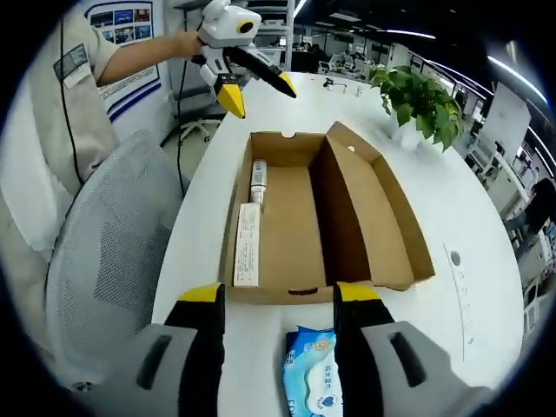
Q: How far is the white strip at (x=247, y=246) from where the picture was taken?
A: Depth: 212 mm.
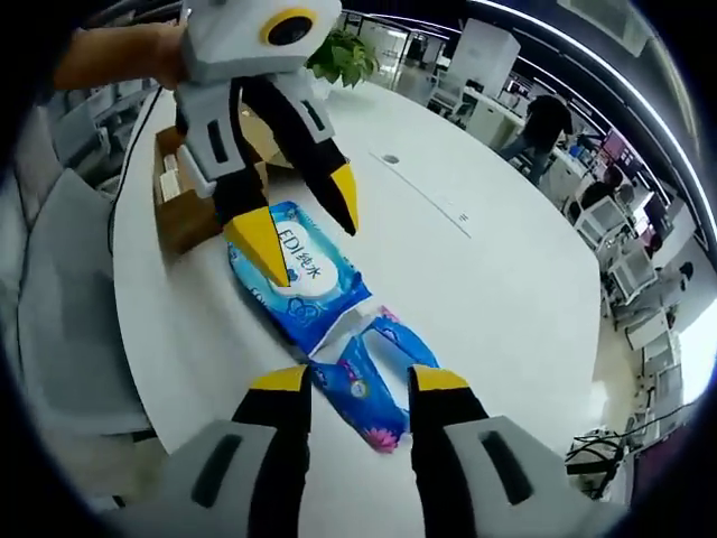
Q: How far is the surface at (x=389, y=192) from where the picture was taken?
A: Depth: 426 mm.
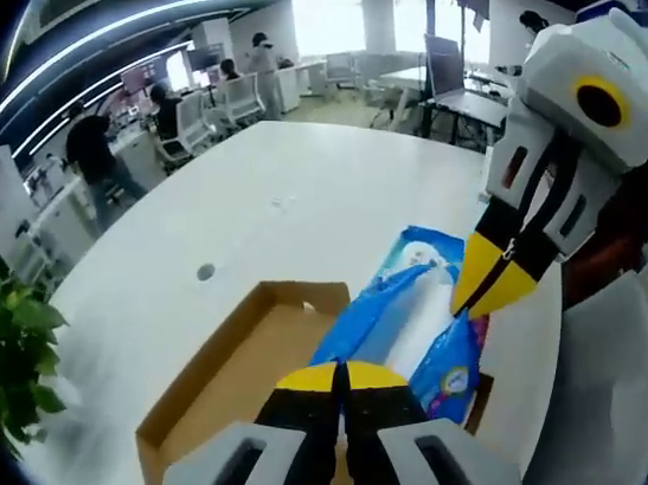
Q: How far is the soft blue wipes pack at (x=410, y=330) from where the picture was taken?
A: Depth: 127 mm.
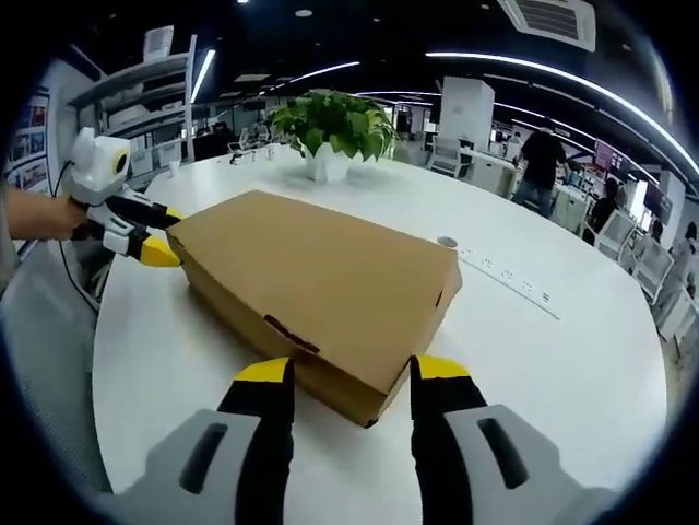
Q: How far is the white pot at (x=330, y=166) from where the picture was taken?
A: Depth: 661 mm.
